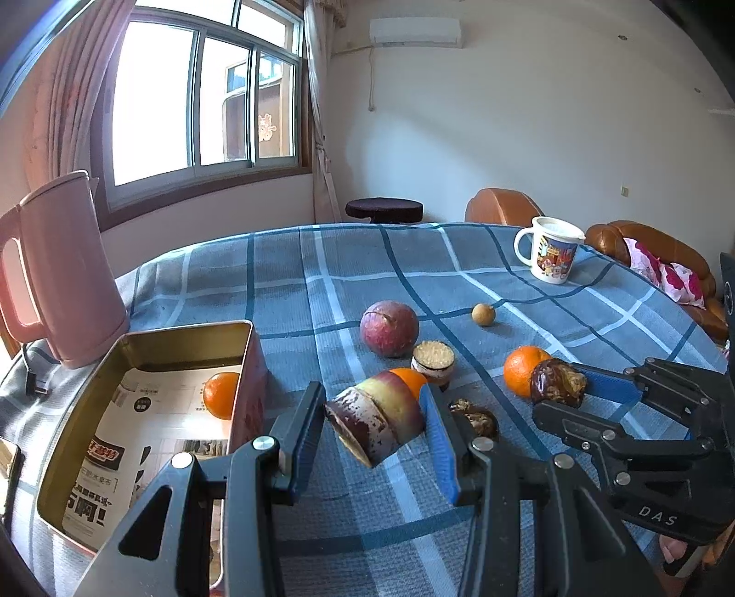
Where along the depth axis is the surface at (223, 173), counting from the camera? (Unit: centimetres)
~130.8cm
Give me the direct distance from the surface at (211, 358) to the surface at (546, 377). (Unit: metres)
~0.263m
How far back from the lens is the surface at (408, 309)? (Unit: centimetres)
~24.2cm
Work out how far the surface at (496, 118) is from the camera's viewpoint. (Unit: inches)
~71.6in
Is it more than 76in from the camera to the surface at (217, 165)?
no
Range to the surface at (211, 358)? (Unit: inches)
~9.0in
